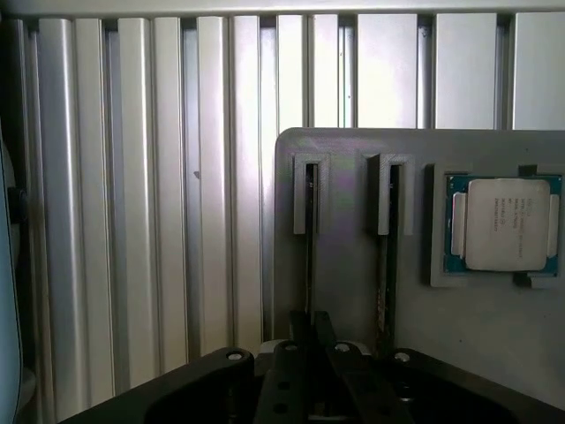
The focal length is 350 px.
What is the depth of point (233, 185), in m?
0.181
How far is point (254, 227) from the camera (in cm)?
18.1
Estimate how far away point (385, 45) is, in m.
0.174
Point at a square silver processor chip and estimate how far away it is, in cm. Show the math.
Pixel: (507, 208)
Opposite edges: (505, 270), (509, 178)
Apparent size = √((509 - 505)² + (270 - 178)²) = 92 px
True size ≈ 4.2 cm
Distance from the camera = focal length × true size / apparent size = 350 × 4.2 / 92 = 16.0 cm
